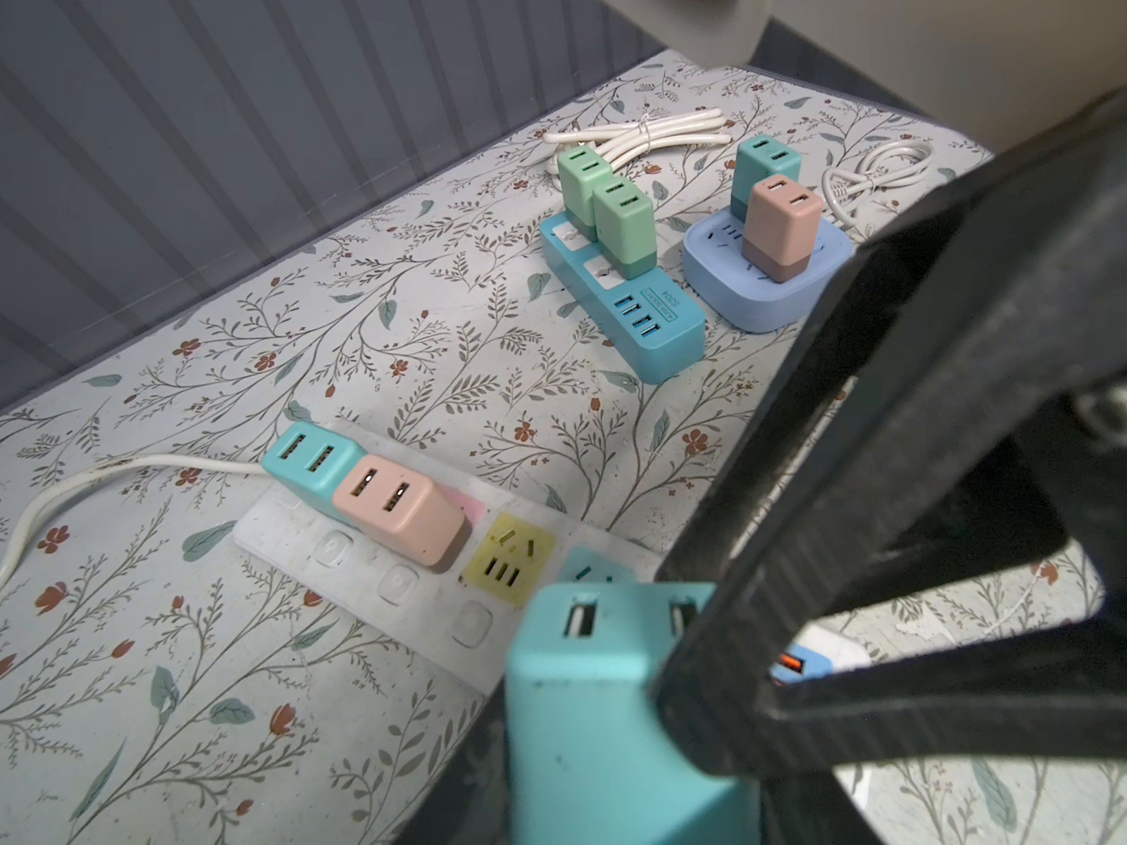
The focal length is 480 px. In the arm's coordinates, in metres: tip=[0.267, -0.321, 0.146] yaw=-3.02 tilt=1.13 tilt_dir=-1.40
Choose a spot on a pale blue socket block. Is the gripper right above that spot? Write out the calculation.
Pale blue socket block: at (761, 300)
Spot straight below the gripper: (629, 697)
Error right in the image ≈ 0.076 m
Error up in the image ≈ 0.223 m
Image right, in the arm's axes = (cos(yaw), sin(yaw)) = (cos(-3.02), sin(-3.02)) = (-0.993, -0.121)
Image up, in the arm's axes = (-sin(yaw), cos(yaw)) = (0.121, -0.993)
Move = error right × image right + error up × image up = 0.076 × (-0.993, -0.121) + 0.223 × (0.121, -0.993) = (-0.048, -0.231) m
Target = tip + move = (0.267, -0.321) + (-0.048, -0.231) = (0.219, -0.552) m
Distance to move = √((-0.048)² + (-0.231)²) = 0.236 m
Lined up (within 0.02 m)? 0.236 ≥ 0.02, so no
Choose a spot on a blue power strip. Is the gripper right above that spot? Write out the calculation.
Blue power strip: at (659, 343)
Spot straight below the gripper: (629, 697)
Error right in the image ≈ 0.010 m
Error up in the image ≈ 0.193 m
Image right, in the arm's axes = (cos(yaw), sin(yaw)) = (cos(-3.02), sin(-3.02)) = (-0.993, -0.121)
Image up, in the arm's axes = (-sin(yaw), cos(yaw)) = (0.121, -0.993)
Move = error right × image right + error up × image up = 0.010 × (-0.993, -0.121) + 0.193 × (0.121, -0.993) = (0.013, -0.193) m
Target = tip + move = (0.267, -0.321) + (0.013, -0.193) = (0.280, -0.514) m
Distance to move = √(0.013² + (-0.193)²) = 0.193 m
Lined up (within 0.02 m)? 0.193 ≥ 0.02, so no
